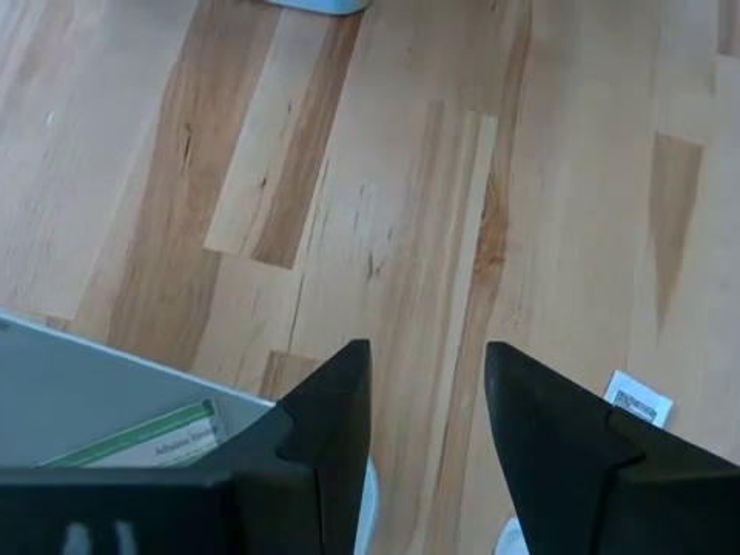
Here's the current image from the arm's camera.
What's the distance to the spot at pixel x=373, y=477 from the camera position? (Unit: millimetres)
223 millimeters.
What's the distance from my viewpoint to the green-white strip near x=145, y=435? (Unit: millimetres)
215 millimeters.
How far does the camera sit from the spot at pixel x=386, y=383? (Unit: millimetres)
235 millimeters.
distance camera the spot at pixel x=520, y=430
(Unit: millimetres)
85 millimeters.
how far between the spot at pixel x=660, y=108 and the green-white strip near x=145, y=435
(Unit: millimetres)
325 millimeters.
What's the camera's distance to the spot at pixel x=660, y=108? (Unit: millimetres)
289 millimeters.
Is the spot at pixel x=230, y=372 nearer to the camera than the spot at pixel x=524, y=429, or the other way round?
The spot at pixel x=524, y=429.
